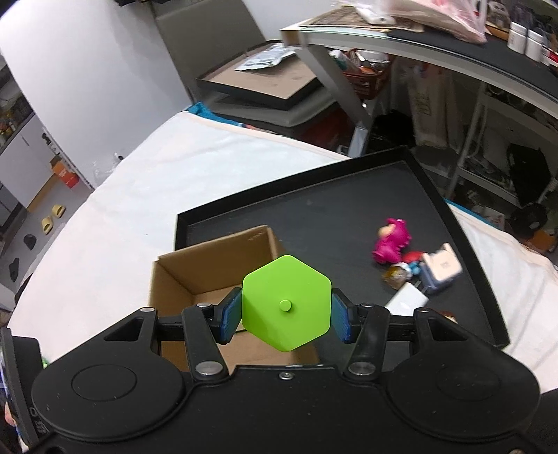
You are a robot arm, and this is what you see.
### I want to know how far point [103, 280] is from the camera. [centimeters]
Its depth is about 40.4 centimetres.

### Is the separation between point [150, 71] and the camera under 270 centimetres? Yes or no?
yes

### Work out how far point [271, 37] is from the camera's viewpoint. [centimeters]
Its depth is about 82.4 centimetres.

